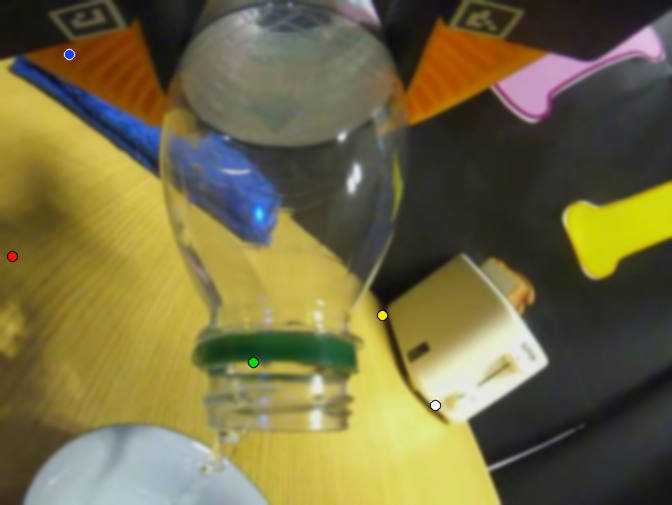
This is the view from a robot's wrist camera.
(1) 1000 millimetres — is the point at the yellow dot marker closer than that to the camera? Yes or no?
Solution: yes
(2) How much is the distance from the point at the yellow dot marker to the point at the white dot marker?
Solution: 189 millimetres
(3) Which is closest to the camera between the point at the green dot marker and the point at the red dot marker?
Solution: the point at the green dot marker
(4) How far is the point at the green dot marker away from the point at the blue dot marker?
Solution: 92 millimetres
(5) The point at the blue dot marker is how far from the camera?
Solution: 75 millimetres
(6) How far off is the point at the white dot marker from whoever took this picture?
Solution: 477 millimetres
